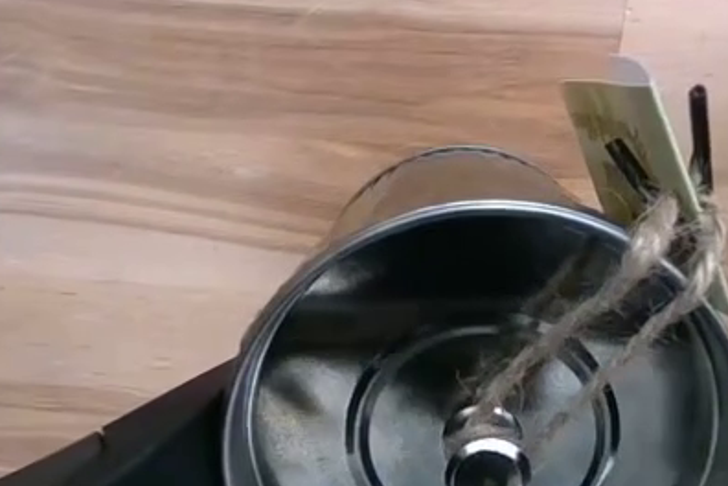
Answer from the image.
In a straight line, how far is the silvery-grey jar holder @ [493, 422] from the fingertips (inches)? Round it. About 1 in straight-line.
